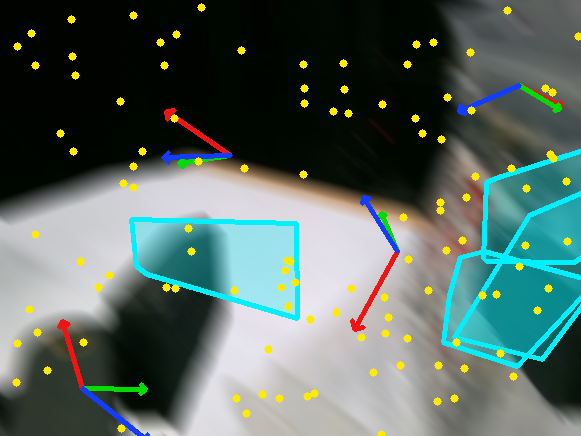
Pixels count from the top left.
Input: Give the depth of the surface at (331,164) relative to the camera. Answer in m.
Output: 1.79 meters
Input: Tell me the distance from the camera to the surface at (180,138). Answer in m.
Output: 1.47 meters
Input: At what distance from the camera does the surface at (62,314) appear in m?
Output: 0.39 meters
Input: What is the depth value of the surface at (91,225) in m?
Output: 0.55 meters
